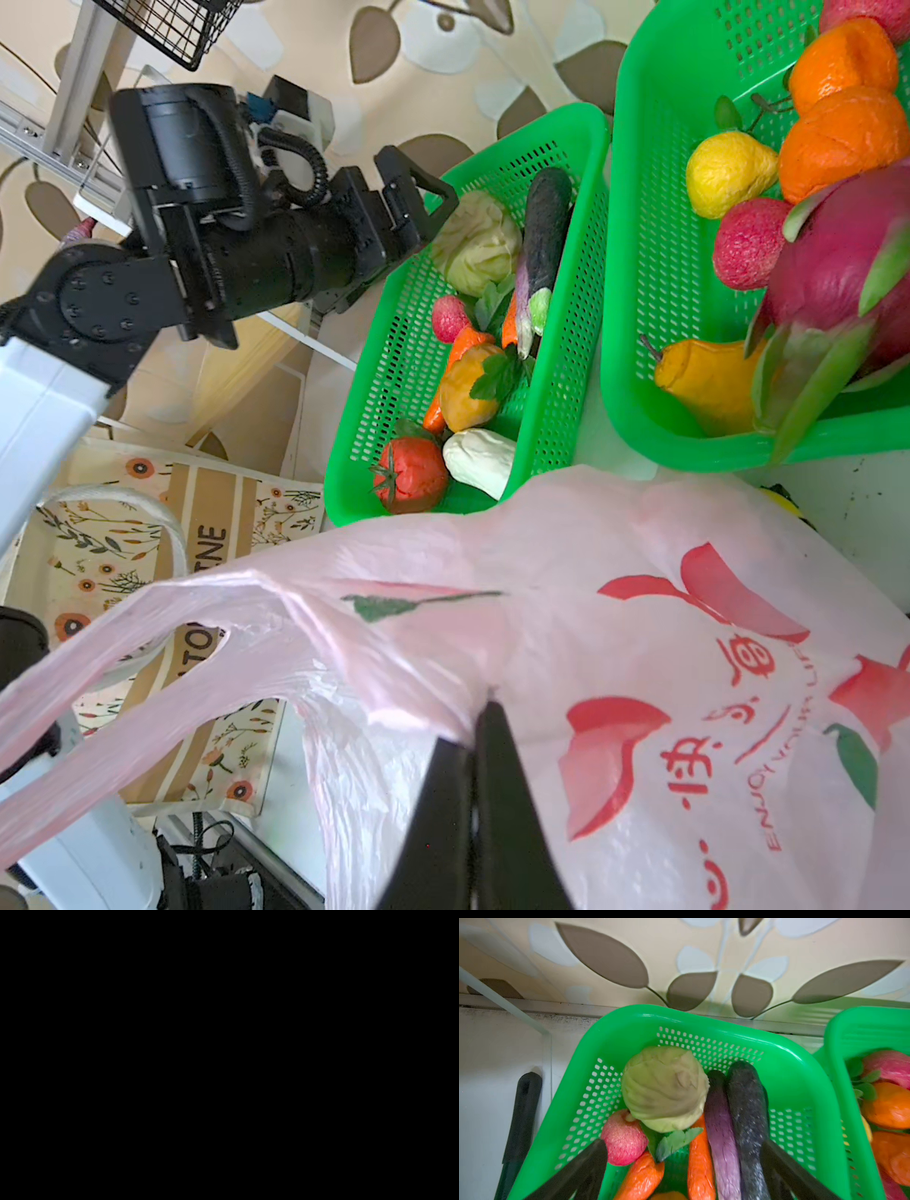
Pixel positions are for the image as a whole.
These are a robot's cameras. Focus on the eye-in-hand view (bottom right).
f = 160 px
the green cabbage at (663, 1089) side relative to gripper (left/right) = Left
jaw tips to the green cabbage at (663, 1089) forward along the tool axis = 6.1 cm
